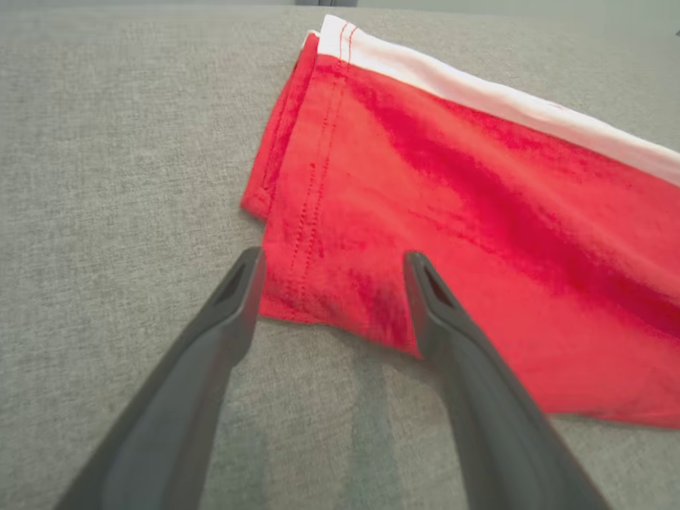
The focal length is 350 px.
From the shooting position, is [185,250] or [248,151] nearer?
[185,250]

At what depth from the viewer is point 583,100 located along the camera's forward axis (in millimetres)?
250

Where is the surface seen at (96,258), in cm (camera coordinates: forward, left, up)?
(12.1, 8.9, -0.2)

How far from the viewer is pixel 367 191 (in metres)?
0.149

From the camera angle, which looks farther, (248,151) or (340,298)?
(248,151)

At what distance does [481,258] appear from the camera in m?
0.151

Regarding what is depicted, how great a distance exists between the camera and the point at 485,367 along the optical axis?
7.0 centimetres

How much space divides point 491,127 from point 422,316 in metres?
0.133

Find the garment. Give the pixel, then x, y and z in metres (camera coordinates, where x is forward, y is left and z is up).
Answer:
(506, 212), at (0.155, -0.074, 0.019)

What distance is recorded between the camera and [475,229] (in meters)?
0.156

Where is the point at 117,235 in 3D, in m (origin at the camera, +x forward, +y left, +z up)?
(0.126, 0.085, 0.007)

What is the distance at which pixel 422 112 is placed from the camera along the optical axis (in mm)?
166

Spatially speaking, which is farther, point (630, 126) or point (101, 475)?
point (630, 126)

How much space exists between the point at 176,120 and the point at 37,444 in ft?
0.442

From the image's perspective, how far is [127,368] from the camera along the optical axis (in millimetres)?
110

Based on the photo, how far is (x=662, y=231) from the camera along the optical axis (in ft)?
0.553

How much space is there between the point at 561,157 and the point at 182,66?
0.202 meters

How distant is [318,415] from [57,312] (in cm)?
9.5
